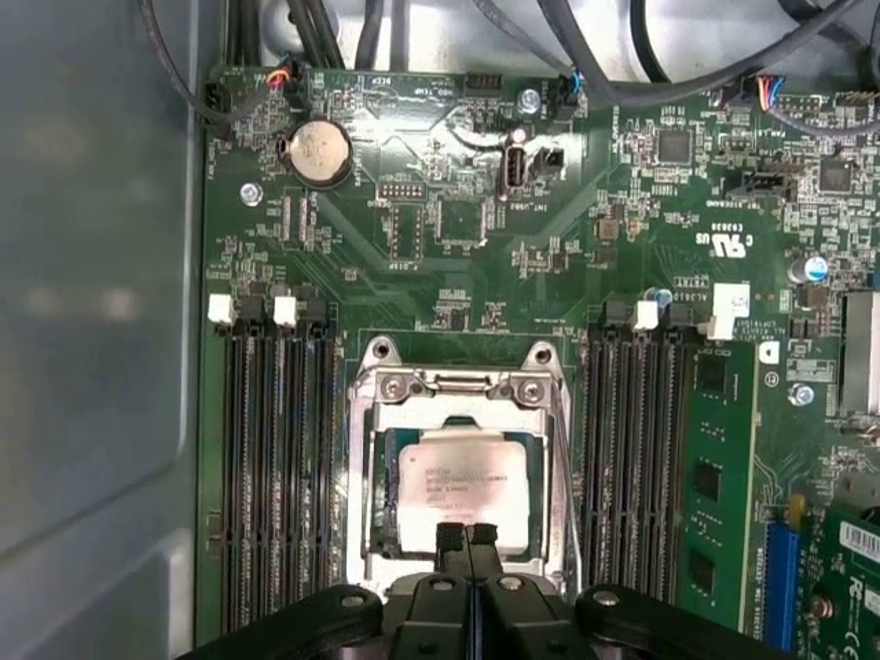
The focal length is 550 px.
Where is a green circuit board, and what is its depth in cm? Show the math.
Pixel: (692, 200)
Opposite edges: (202, 356), (840, 356)
Size in the image = 840 − 202 = 638 px
Actual size ≈ 22.3 cm
Distance = focal length × actual size ÷ size in the image = 550 × 22.3 ÷ 638 = 19.2 cm
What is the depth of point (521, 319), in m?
0.19
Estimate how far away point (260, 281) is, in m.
0.19
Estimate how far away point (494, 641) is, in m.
0.10
